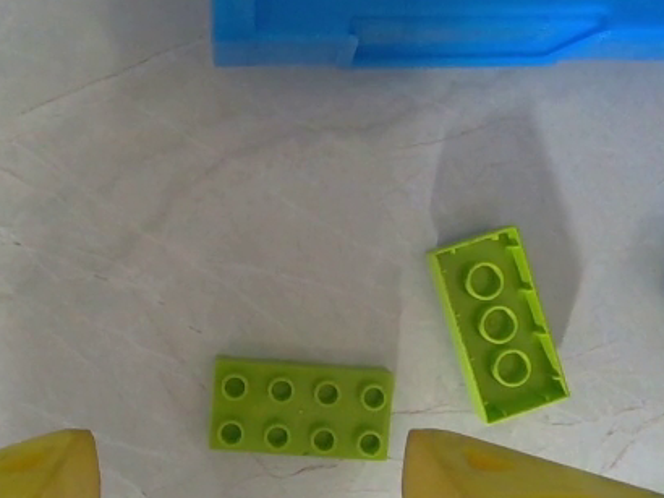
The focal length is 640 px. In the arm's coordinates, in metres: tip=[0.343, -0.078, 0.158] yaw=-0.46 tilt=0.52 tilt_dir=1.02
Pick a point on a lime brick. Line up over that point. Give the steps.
Lime brick: at (274, 407)
Going straight down, the gripper lands at: (229, 344)
Error right in the image: about 0.016 m
Error up in the image: about -0.020 m
Image right, in the arm's axes = (cos(yaw), sin(yaw)) = (cos(-0.46), sin(-0.46)) = (0.896, -0.444)
Image up, in the arm's axes = (-sin(yaw), cos(yaw)) = (0.444, 0.896)
Move = error right * image right + error up * image up = 0.016 * (0.896, -0.444) + (-0.020) * (0.444, 0.896) = (0.005, -0.025) m
New position = tip + move = (0.343, -0.078) + (0.005, -0.025) = (0.348, -0.103) m
Length of the move = sqrt(0.005^2 + (-0.025)^2) = 0.025 m
Lined up before moving (within 0.02 m)? 0.025 >= 0.02, so no
